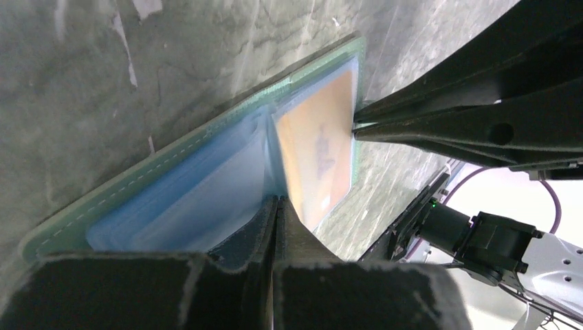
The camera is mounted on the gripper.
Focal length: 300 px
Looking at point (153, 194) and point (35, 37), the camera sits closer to point (35, 37).
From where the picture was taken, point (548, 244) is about 34.2 centimeters away.
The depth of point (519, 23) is 9.8 centimeters.
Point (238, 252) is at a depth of 7.9 centimeters.
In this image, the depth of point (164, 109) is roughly 9.2 centimeters.
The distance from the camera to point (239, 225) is 13.2 centimeters.
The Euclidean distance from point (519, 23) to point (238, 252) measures 11.6 centimeters.
